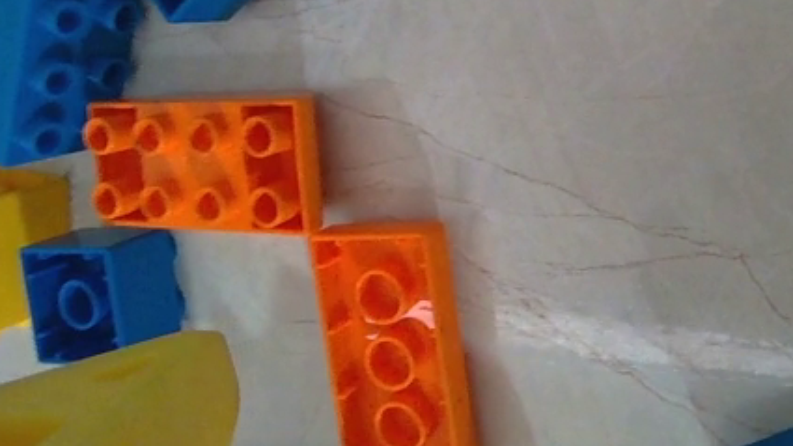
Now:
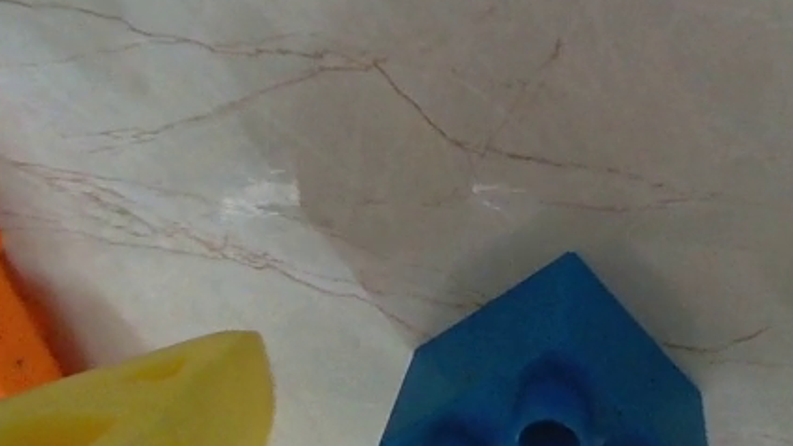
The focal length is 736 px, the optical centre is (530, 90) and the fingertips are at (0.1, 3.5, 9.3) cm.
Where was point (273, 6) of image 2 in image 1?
[684, 209]
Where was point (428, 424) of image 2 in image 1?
out of view
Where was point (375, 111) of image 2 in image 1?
[733, 286]
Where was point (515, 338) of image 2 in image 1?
out of view
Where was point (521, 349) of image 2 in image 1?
out of view
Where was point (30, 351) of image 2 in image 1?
[464, 394]
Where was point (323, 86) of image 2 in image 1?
[702, 264]
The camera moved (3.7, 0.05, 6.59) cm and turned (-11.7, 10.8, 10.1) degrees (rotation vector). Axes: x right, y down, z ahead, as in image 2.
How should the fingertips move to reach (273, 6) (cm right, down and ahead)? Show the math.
In image 1: (684, 209)
Lens distortion: small
Corrected for the turn = (684, 209) rotated by (11.7, -10.8, -10.1) degrees = (547, 41)
Parallax in x = 547 - 273 = 274 px
Pixels from centre = 547 - 530 = 17 px
Depth = (focal length * move right - pixels from centre * move ahead) / parallax = (736 * 3.7 - 17 * 6.59) / 274 = (2723.2 - 112.03) / 274 = 2611.17 / 274 = 9.5 cm
Right of the camera = (x - centre x) * depth / focal length = (273 - 530) * 9.5 / 736 = -3.3 cm
Down from the camera = (y - centre y) * depth / focal length = (6 - 90) * 9.5 / 736 = -1.1 cm
Offset = (right, down, depth) - fingertips = (-3.3, -1.1, 9.5) - (0.1, 3.5, 9.3) = (-3.4, -4.6, 0.2) cm
Between the fingers? no
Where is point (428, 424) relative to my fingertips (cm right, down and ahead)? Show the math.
In image 1: out of view, so can't triangulate
Depth ≈ 9.2 cm
Right of the camera = (x - centre x) * depth / focal length = (428 - 530) * 9.2 / 736 = -1.3 cm
Down from the camera = (y - centre y) * depth / focal length = (424 - 90) * 9.2 / 736 = 4.2 cm
Offset = (right, down, depth) - fingertips = (-1.3, 4.2, 9.2) - (0.1, 3.5, 9.3) = (-1.4, 0.7, -0.1) cm
Between the fingers? yes
